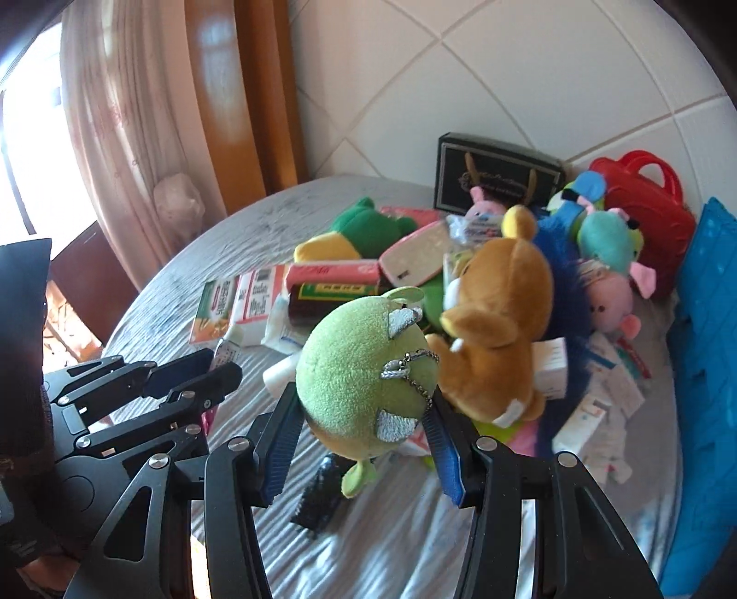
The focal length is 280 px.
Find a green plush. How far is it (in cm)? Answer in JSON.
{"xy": [366, 373], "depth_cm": 9.2}
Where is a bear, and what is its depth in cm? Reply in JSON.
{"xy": [500, 323], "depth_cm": 19.2}
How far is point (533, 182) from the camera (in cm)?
45.1
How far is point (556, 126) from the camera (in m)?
0.43
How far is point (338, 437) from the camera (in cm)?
9.3
